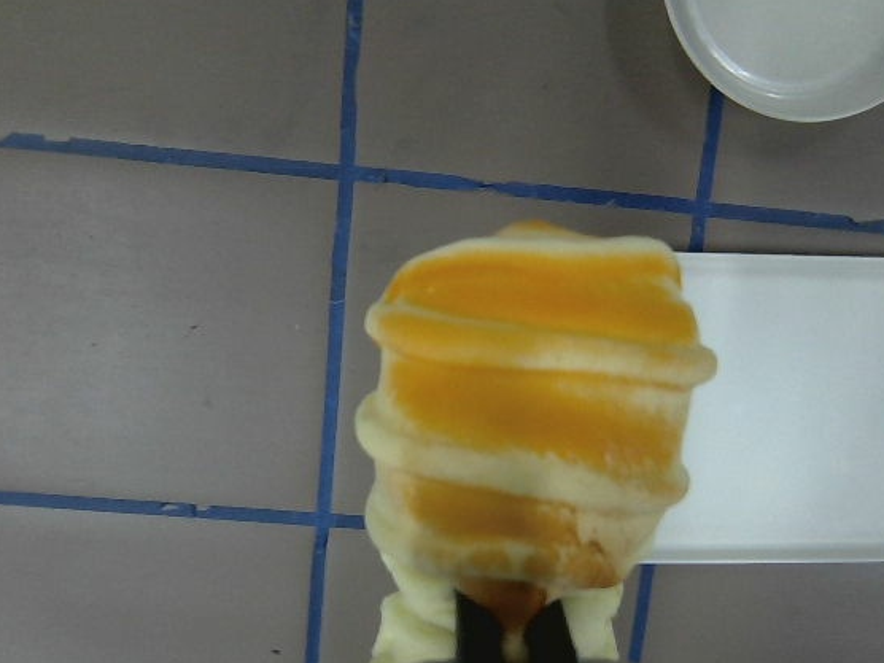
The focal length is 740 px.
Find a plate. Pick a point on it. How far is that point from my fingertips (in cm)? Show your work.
Where the fingertips would meet: pixel (505, 628), depth ~ 16.0 cm
Plate: pixel (818, 453), depth ~ 53.0 cm
Ahead = object depth - fingertip depth = 53.0 - 16.0 = 37.0 cm
Right of the fingertips ~ 25.1 cm
Down from the fingertips ~ 0.8 cm
Total distance = sqrt(ahead**2 + right**2 + down**2) = sqrt(37.0**2 + 25.1**2 + 0.8**2) = 44.7 cm
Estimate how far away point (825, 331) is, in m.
0.515
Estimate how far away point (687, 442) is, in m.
0.523
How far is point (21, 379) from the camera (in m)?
0.492
